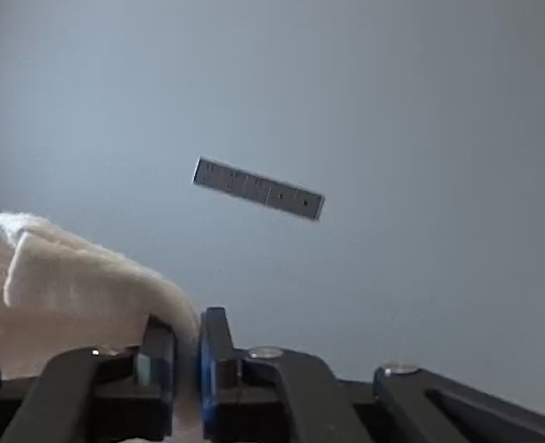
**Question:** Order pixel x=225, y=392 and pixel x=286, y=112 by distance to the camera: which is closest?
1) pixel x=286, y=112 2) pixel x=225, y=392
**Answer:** 2

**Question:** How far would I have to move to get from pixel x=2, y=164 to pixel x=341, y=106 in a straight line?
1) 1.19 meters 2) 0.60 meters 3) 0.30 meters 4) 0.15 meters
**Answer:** 1

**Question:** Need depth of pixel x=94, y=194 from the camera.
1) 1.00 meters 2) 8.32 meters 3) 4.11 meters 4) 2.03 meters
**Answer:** 4

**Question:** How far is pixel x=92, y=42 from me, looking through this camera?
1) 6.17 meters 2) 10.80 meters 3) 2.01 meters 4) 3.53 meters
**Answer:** 3

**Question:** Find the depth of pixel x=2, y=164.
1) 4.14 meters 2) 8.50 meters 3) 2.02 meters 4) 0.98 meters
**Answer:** 3

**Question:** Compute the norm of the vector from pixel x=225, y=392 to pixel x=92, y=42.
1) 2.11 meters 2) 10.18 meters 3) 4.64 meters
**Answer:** 1

